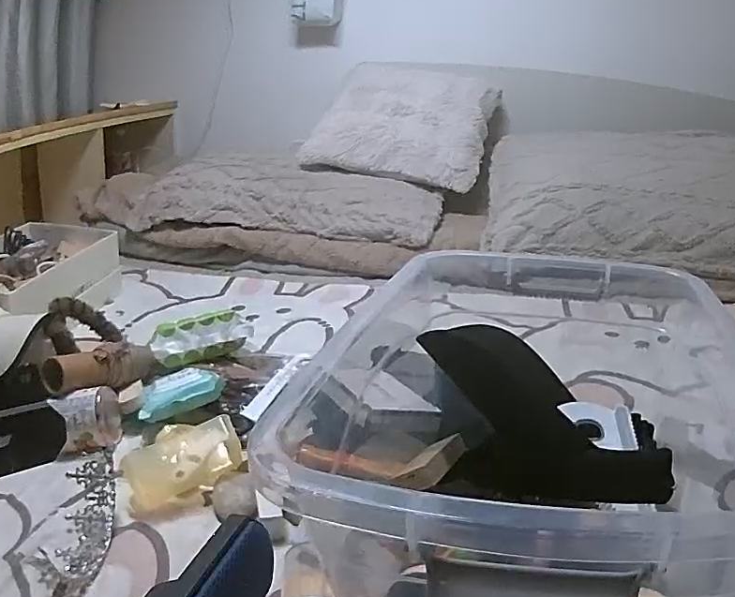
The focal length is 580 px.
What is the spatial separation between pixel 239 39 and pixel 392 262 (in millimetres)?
871

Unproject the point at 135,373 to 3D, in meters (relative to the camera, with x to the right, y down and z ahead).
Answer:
(-0.311, 0.089, 0.720)

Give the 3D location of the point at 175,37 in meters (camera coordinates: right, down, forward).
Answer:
(-0.600, -0.756, 1.521)

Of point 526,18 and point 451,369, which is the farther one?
point 526,18

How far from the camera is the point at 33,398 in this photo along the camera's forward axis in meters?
0.60

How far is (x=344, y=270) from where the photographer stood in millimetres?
1104

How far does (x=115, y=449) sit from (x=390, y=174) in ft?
2.67

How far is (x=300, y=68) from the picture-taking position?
57.64 inches

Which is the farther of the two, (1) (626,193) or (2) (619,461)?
(1) (626,193)

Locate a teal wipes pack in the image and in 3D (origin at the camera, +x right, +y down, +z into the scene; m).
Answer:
[187, 391], at (-0.203, 0.096, 0.617)

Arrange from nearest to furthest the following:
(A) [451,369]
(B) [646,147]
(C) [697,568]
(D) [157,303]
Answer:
(C) [697,568] → (A) [451,369] → (D) [157,303] → (B) [646,147]

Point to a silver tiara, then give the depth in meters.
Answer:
(88, 538), 0.457 meters

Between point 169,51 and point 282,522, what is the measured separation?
1.50 metres

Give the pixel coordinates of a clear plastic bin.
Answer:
[365,365]

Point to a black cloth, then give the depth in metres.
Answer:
(515, 403), 0.403 metres

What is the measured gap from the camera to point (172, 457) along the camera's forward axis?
20.02 inches

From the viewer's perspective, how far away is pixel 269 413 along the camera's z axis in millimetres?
280

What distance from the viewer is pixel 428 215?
1.14m

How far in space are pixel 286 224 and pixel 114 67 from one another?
38.76 inches

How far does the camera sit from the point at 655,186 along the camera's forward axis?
1020mm

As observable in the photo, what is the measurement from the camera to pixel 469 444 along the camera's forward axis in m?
0.47
